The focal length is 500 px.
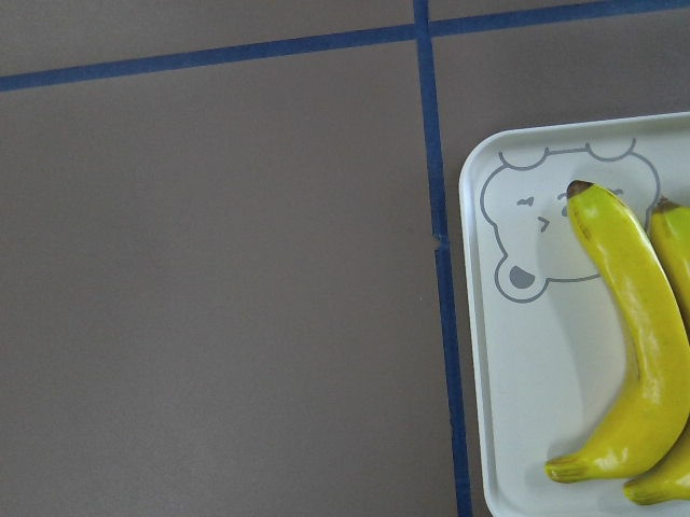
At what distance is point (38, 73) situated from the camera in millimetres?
337

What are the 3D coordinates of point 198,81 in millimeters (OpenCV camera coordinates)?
(-97, -119, 332)

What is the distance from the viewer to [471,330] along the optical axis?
32.7 centimetres

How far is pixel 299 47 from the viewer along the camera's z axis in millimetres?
327

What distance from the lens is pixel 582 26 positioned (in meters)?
0.317

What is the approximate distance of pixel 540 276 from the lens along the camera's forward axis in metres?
0.330

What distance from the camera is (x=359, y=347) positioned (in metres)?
0.340

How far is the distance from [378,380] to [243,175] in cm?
16.6

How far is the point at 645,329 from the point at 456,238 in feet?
0.408

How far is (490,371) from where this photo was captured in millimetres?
334

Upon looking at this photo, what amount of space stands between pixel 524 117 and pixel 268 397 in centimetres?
25.3

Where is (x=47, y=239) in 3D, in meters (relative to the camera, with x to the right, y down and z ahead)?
(-0.206, -0.015, 0.346)

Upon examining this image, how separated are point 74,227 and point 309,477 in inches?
9.33

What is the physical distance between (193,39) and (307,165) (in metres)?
0.112

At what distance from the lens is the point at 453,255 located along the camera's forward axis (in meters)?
0.332

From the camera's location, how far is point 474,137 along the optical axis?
32.6 centimetres

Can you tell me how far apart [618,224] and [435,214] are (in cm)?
10.8

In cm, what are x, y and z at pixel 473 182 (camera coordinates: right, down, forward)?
(8.3, -5.1, 32.5)
